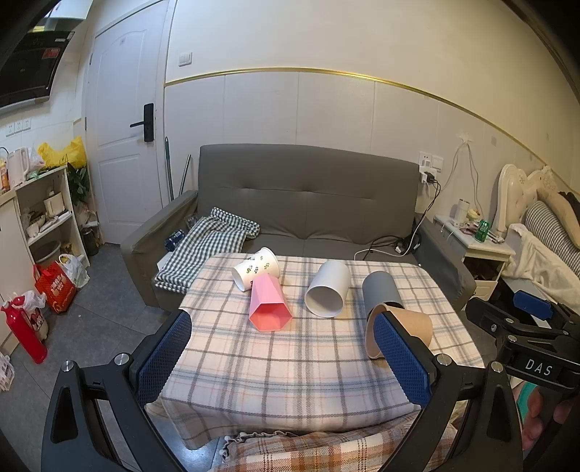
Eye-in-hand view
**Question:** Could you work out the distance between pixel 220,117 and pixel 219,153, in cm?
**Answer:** roughly 22.8 centimetres

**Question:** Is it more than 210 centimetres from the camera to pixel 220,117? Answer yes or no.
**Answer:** no

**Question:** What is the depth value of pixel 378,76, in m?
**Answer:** roughly 0.815 metres

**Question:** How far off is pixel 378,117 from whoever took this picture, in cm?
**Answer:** roughly 92.4 centimetres

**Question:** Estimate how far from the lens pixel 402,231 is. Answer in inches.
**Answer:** roughly 40.9 inches

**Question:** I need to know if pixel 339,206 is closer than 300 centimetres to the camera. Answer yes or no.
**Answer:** yes

